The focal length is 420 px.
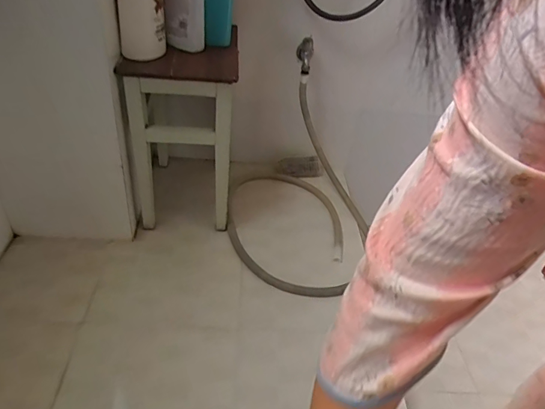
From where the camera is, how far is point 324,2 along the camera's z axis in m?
1.067

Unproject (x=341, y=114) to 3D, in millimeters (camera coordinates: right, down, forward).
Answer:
(189, -249, 1172)

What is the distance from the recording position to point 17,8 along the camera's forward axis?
0.577 meters

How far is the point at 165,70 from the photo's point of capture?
0.876m

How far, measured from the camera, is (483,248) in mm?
254

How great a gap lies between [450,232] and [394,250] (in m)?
0.045

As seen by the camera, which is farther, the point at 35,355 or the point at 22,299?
the point at 22,299

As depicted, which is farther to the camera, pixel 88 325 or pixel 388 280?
pixel 88 325

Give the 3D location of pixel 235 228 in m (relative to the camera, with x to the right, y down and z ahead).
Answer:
(-0.094, 0.061, 1.062)

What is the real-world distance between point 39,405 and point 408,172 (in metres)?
0.713

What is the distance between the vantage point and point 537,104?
0.199 metres

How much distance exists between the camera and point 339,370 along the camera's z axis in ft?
1.050

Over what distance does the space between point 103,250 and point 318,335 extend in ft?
1.701

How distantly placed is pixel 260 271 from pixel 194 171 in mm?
454

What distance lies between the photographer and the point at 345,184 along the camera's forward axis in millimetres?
1264

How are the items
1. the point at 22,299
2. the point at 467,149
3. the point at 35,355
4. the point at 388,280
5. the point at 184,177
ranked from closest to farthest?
1. the point at 467,149
2. the point at 388,280
3. the point at 35,355
4. the point at 22,299
5. the point at 184,177

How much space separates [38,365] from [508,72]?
2.685ft

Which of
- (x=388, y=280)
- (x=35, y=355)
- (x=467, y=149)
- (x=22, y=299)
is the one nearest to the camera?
(x=467, y=149)

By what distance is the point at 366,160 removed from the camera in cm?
127.3

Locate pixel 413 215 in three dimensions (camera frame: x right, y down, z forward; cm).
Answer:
(9.3, 0.7, 27.8)

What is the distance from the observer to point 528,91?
199 mm

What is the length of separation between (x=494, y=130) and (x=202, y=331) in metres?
0.710

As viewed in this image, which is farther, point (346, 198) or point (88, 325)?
point (346, 198)
